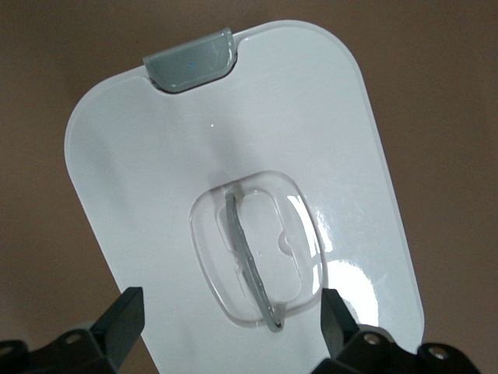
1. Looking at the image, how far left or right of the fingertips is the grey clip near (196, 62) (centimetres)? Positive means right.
-2.8
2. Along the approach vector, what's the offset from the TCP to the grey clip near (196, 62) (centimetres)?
5.7
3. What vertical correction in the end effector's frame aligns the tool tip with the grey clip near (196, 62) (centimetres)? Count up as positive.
14.6
